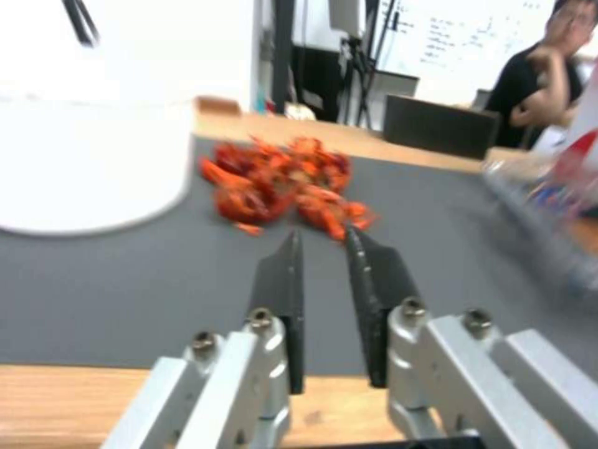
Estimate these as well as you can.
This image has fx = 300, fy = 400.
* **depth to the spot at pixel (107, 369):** 162 millimetres
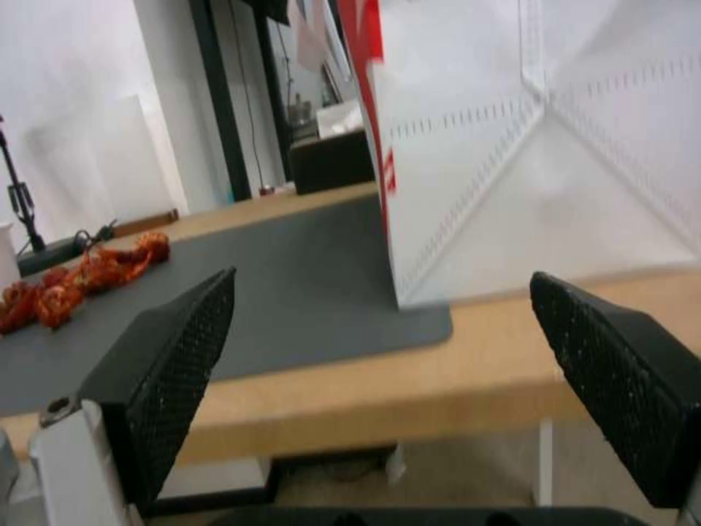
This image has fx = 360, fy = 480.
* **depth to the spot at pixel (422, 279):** 254 millimetres
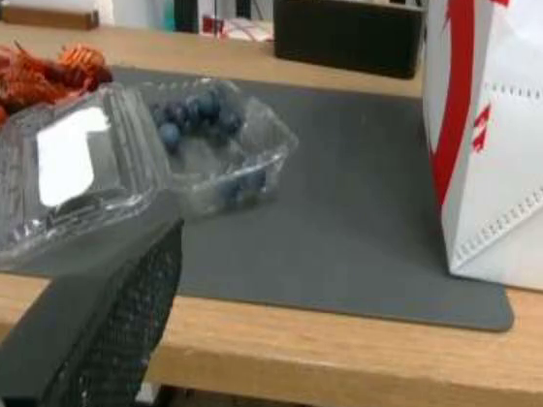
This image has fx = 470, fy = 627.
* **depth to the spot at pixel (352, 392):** 247 millimetres
